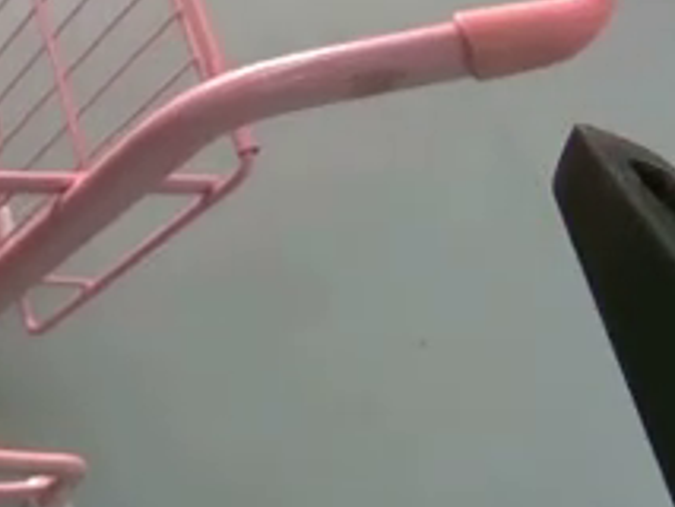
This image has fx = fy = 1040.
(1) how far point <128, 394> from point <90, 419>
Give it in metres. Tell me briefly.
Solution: Straight line: 0.06 meters.
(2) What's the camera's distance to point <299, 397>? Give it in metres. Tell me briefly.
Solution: Somewhere near 1.33 meters.
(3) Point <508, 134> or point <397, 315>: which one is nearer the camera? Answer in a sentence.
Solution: Point <397, 315> sits closer.
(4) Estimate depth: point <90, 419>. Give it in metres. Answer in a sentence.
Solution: That's 1.18 meters.
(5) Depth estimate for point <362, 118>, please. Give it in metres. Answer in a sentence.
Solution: It's roughly 1.59 meters from the lens.
